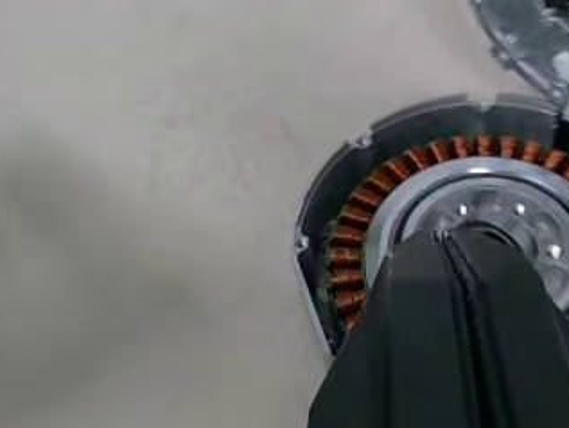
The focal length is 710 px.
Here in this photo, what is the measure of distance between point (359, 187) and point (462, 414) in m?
0.125

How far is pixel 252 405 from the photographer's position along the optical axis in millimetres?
176

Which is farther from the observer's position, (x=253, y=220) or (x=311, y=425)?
(x=253, y=220)

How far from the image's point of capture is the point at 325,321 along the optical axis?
15.6 cm

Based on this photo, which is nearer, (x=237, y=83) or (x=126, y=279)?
(x=126, y=279)

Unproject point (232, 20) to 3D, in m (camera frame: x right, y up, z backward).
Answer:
(-0.019, 0.072, -0.266)

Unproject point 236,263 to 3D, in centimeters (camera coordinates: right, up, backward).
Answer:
(-1.3, -1.4, -20.1)

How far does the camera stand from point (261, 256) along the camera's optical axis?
20.1 centimetres

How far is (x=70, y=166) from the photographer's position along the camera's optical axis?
0.232 meters

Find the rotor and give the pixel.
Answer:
[503,231]

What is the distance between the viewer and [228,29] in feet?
0.860

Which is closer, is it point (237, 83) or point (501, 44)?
point (501, 44)

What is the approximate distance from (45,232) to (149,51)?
81 millimetres

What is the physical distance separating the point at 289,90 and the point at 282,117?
1.2 centimetres

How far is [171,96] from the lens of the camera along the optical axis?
24.5 cm

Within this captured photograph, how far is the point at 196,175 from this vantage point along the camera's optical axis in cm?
22.2

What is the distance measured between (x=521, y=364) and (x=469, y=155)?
128mm

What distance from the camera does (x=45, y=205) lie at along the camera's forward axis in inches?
8.80
